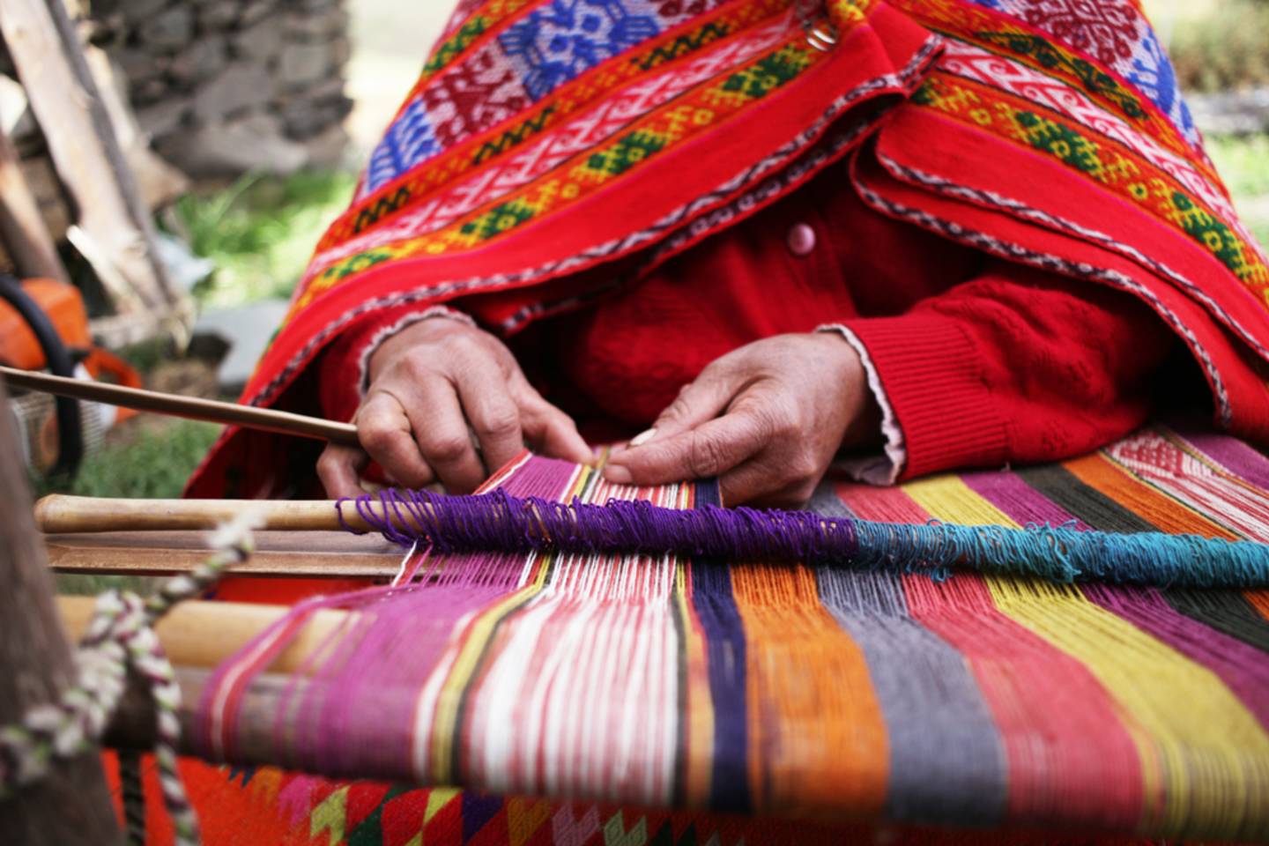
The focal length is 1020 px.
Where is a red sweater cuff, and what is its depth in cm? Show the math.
Position in the image: (934, 391)
Opposite edges: (891, 317), (977, 465)
Apparent span = √((977 - 891)² + (465 - 317)²) = 171 px
True span ≈ 10.5 cm
Depth = focal length × true span / apparent span = 1020 × 10.5 / 171 = 62.6 cm
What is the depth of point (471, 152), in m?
0.761
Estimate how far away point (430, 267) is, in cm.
69.7
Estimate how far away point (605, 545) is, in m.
0.464
